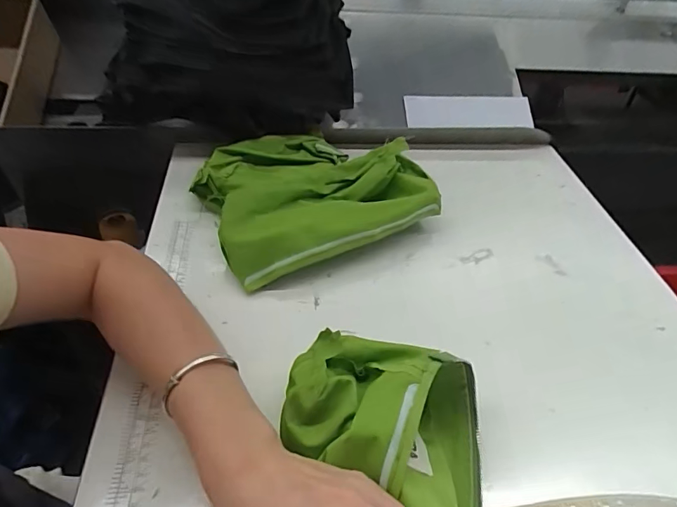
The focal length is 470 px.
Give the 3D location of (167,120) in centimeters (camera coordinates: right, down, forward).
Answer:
(-22.0, -17.1, 59.8)

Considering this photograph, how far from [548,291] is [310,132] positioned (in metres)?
0.35

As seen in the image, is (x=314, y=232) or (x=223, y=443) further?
(x=314, y=232)

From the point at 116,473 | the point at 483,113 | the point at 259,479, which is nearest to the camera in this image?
the point at 259,479

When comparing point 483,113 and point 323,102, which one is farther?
point 483,113

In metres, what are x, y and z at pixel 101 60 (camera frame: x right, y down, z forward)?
(-0.404, -0.329, 0.793)

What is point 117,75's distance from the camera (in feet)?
1.90

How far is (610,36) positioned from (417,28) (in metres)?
0.43

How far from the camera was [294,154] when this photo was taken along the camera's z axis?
1.928 feet

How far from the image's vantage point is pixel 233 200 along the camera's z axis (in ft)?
1.58

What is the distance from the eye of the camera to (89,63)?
0.81 meters

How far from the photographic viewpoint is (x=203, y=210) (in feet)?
1.72

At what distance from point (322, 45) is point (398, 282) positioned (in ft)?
1.07

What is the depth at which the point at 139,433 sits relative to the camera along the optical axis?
332 mm

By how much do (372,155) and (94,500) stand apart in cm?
41.1

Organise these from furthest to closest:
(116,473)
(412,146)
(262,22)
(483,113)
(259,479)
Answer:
(483,113), (412,146), (262,22), (116,473), (259,479)

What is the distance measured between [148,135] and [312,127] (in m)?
0.22

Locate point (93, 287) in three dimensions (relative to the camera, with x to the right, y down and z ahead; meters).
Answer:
(-0.183, 0.025, 0.348)

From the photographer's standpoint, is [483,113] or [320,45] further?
[483,113]

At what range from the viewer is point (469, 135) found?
65.9 centimetres

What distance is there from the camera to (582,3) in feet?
3.16

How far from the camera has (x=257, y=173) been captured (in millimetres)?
556

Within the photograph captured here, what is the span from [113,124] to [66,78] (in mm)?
310
